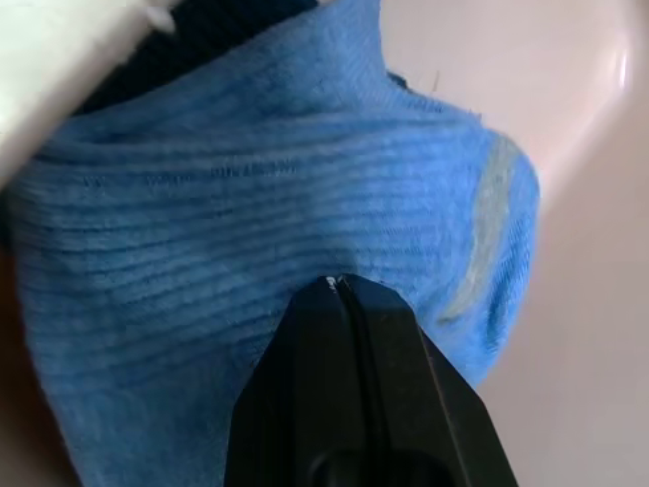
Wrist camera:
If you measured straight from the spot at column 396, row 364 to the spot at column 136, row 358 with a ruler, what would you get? About 4.6 cm
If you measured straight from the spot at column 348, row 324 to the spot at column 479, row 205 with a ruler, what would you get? About 5.7 cm
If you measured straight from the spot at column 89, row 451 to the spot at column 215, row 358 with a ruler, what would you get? About 3.0 cm
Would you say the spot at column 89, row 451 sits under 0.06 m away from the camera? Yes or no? No
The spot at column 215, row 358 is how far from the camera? About 9.1 cm
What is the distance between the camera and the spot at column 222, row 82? About 8.9 cm
